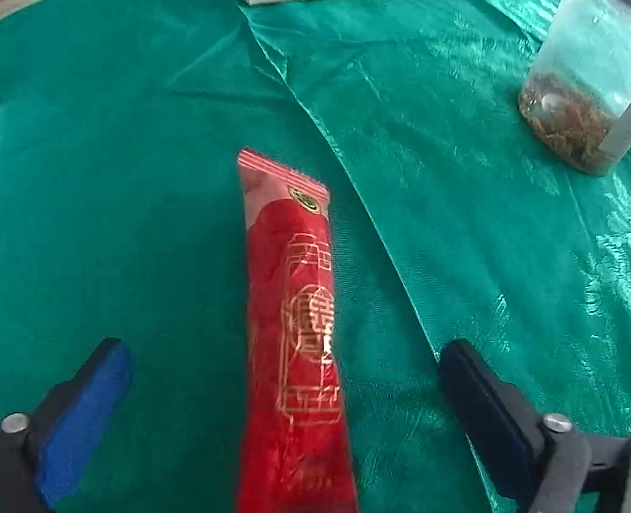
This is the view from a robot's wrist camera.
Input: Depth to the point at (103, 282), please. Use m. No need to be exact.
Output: roughly 0.12 metres
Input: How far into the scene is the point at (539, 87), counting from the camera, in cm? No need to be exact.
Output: roughly 18 centimetres
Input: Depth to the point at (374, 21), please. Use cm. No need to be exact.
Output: roughly 21 centimetres
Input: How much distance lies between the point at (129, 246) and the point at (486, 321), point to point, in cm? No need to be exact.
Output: roughly 13 centimetres
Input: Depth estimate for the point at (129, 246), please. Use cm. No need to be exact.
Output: roughly 12 centimetres
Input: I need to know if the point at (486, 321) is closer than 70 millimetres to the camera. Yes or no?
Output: no
